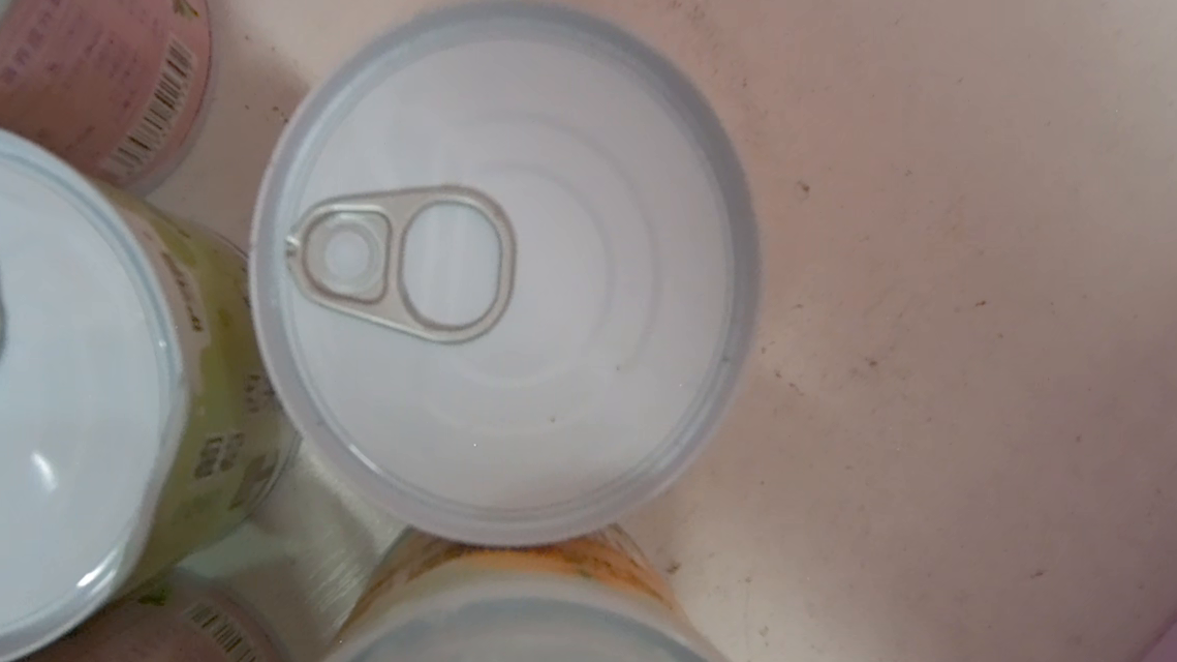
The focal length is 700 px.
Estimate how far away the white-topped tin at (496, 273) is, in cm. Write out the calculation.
Actual span ≈ 7.4 cm
Edge pixels: (251, 273), (759, 273)
Apparent span = 759 − 251 = 508 px
Distance from the camera = focal length × actual span / apparent span = 700 × 7.4 / 508 = 10.2 cm
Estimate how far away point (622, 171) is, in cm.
10.2
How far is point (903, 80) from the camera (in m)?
0.165
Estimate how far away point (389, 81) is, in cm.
10.2
